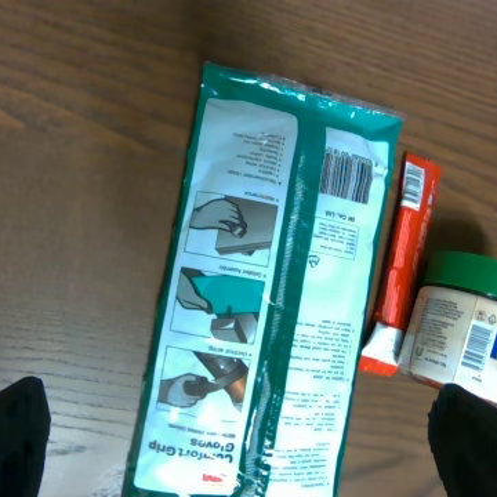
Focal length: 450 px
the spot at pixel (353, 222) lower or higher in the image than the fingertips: Higher
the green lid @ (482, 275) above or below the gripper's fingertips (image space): Above
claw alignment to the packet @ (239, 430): Left 3 millimeters and down 145 millimeters
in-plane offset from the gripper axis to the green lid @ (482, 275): Right 144 millimeters and down 61 millimeters
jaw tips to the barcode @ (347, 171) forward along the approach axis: 215 millimeters
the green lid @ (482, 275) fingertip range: 228 millimeters
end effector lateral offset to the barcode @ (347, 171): Right 67 millimeters
